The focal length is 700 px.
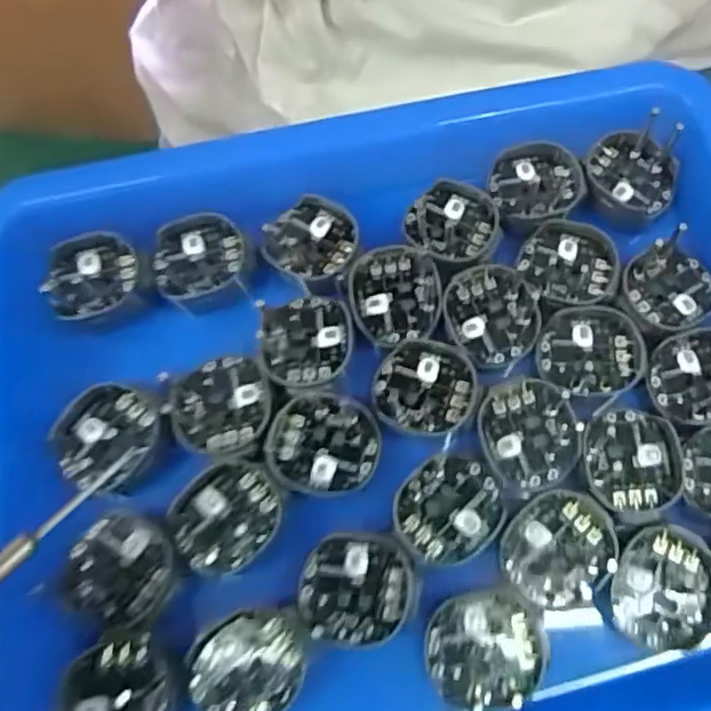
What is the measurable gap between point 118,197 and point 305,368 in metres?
0.07

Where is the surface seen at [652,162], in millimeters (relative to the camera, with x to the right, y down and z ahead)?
(89, -58, 197)

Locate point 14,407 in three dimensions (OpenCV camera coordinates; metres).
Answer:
(-0.084, 0.012, 0.187)

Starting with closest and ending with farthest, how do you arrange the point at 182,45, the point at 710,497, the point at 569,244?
the point at 710,497, the point at 569,244, the point at 182,45

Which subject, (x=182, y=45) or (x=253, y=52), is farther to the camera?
(x=182, y=45)

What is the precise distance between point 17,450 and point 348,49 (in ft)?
0.71

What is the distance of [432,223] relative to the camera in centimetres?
20.1

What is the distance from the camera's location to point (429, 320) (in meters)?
0.19

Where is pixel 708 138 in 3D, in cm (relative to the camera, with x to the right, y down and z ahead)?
(10.0, -6.2, 18.4)

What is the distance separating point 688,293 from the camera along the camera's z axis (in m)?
0.19

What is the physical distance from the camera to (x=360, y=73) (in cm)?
31.2

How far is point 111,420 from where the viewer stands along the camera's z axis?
195 millimetres

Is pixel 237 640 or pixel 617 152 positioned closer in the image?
pixel 237 640

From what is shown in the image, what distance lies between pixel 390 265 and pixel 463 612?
0.09 meters

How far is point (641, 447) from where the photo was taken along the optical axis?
17.6 centimetres

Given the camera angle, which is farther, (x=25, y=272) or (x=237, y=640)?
(x=25, y=272)

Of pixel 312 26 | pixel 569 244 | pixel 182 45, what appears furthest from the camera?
pixel 182 45

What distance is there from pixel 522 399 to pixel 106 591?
113 mm

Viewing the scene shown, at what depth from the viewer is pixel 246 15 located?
1.016 ft

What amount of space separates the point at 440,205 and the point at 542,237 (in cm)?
3.1

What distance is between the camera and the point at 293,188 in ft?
0.66

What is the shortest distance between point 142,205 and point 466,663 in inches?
5.81

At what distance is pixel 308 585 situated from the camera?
6.92 inches
